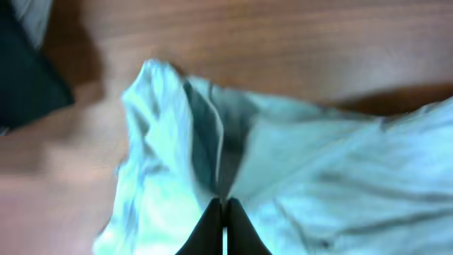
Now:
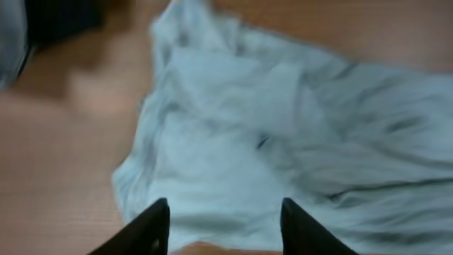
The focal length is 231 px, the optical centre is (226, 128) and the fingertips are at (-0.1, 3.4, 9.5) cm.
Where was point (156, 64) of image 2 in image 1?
[130, 131]
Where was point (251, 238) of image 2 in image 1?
out of view
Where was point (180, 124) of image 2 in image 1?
[159, 186]
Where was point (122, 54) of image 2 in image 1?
[96, 122]
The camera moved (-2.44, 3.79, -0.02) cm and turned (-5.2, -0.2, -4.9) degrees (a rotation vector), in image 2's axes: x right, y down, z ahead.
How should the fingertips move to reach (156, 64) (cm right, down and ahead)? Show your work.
Same point in image 1: (130, 131)
Lens distortion: small
Corrected for the turn = (130, 131) rotated by (5.2, 0.2, 4.9) degrees = (132, 102)
Parallax in y = 102 - 64 = 38 px
Pixels from centre = 102 - 128 = -26 px
Depth = (focal length * move down - pixels from centre * move ahead) / parallax = (231 * 3.79 - (-26) * (-0.02)) / 38 = (875.49 - 0.52) / 38 = 874.97 / 38 = 23.0 cm
Right of the camera = (x - centre x) * depth / focal length = (156 - 226) * 23.0 / 231 = -7.0 cm
Down from the camera = (y - centre y) * depth / focal length = (64 - 128) * 23.0 / 231 = -6.4 cm
Offset = (right, down, depth) - fingertips = (-7.0, -6.4, 23.0) - (-0.1, 3.4, 9.5) = (-6.9, -9.8, 13.5) cm
Is that point where the fingertips would close? no
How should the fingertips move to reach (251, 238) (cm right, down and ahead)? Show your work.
Same point in image 1: out of view, so can't triangulate
Depth by eye: about 30.1 cm
Right of the camera: about 3.3 cm
Down from the camera: about 14.5 cm
Offset = (right, down, depth) - fingertips = (3.3, 14.5, 30.1) - (-0.1, 3.4, 9.5) = (3.4, 11.1, 20.6) cm
Is that point where the fingertips would close? no
